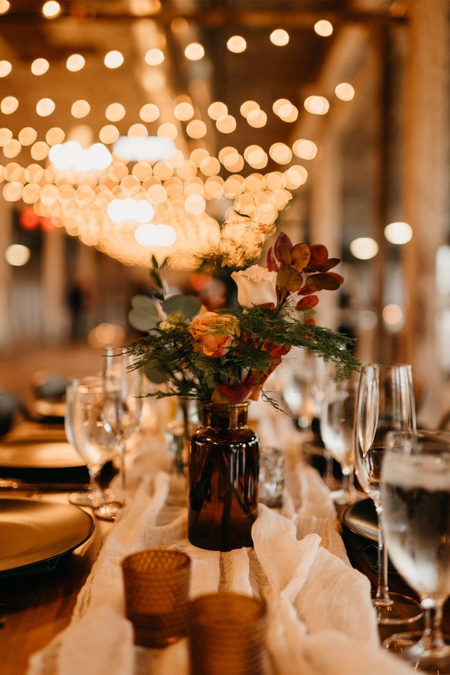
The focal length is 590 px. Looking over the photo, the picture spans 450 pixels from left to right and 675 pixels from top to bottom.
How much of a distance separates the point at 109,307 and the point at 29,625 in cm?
2066

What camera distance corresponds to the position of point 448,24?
4.27 meters

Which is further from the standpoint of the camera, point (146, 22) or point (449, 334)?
point (449, 334)

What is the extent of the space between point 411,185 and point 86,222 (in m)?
6.30

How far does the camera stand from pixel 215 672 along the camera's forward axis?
1.80 ft

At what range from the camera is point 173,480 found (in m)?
1.26

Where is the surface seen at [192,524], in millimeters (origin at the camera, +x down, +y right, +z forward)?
(306, -54, 965)

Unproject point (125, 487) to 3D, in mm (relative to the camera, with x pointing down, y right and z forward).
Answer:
(332, -219, 1300)

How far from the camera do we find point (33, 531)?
96cm

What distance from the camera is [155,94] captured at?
252 inches

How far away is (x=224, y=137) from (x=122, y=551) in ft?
28.3

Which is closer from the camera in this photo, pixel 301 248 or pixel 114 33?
pixel 301 248

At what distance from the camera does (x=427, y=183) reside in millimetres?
3816

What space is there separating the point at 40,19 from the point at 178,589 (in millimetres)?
3707

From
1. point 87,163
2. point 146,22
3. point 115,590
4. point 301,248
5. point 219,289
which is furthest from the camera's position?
point 87,163

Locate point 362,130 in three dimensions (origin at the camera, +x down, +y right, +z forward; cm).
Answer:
(-289, 192, 821)

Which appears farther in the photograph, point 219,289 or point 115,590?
point 219,289

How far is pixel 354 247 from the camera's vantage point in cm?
1966

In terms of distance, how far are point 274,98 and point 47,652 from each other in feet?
24.2

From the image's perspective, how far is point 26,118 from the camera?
8.62 metres

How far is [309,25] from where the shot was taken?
3646 millimetres

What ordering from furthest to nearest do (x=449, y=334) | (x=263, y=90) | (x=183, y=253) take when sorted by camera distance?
(x=449, y=334) > (x=263, y=90) > (x=183, y=253)

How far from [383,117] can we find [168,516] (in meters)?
4.33
